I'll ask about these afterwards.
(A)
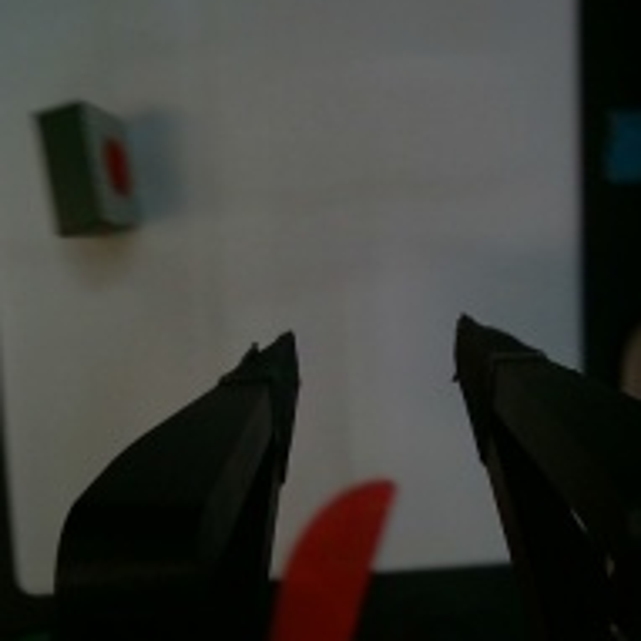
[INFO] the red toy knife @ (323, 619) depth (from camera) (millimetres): 255
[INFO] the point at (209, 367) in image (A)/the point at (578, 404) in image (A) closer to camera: point at (578, 404) in image (A)
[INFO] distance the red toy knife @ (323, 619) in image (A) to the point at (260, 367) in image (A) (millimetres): 168
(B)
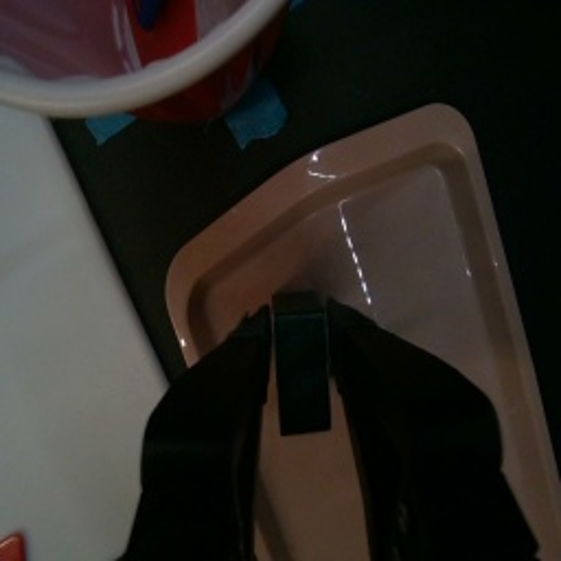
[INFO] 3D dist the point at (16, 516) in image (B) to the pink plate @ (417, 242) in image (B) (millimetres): 219
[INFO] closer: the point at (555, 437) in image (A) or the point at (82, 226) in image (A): point at (555, 437) in image (A)
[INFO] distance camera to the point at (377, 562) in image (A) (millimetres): 252
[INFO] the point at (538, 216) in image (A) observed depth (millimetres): 233
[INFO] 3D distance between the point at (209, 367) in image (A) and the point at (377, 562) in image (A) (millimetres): 105
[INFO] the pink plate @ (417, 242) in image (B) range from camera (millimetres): 161
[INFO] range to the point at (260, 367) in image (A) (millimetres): 121
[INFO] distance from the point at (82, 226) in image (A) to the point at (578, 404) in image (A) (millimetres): 188
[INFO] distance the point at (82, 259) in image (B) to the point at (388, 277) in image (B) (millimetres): 144
